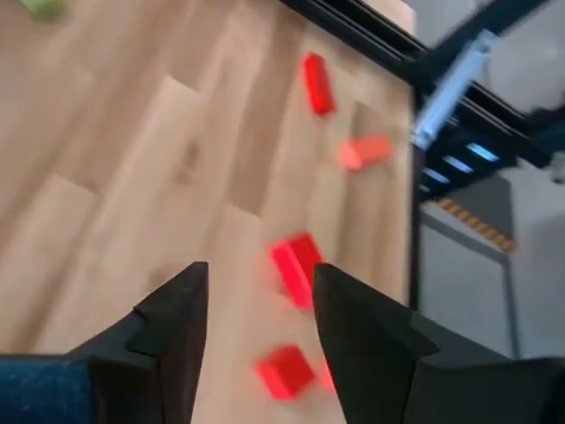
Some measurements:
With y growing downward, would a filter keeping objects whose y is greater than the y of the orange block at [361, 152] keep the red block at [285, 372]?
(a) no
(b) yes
b
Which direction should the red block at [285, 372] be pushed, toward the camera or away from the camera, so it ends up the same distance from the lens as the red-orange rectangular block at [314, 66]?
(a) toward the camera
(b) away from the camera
b
